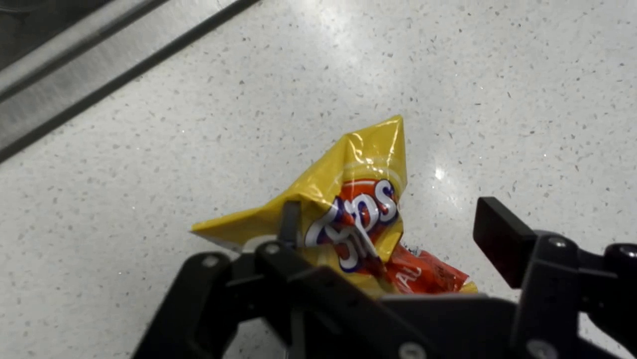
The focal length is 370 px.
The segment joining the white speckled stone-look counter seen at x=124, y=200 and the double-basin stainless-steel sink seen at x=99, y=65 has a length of 0.081m.
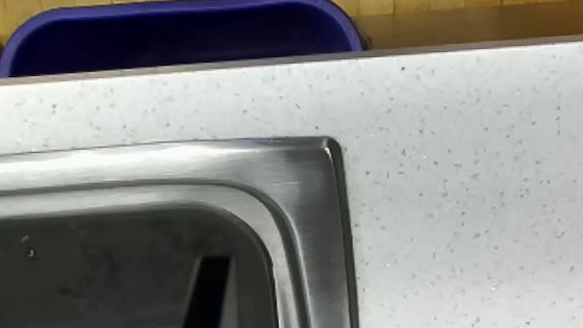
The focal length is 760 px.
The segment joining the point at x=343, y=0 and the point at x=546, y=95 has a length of 0.907m.
